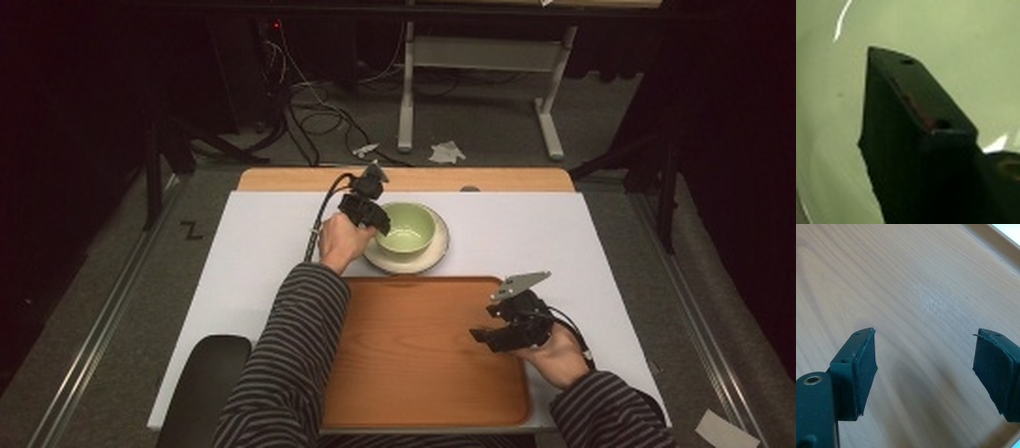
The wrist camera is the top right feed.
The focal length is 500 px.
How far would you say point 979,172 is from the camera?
3.07 inches

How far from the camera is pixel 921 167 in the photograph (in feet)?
0.260

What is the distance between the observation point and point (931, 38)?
7.70 inches

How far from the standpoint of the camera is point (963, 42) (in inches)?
7.91

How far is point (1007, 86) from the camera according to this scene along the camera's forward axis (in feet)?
0.681

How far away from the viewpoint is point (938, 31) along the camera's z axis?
0.196 m

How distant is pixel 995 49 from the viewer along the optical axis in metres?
0.205

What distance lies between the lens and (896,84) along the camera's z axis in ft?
0.300

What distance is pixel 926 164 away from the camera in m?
0.079
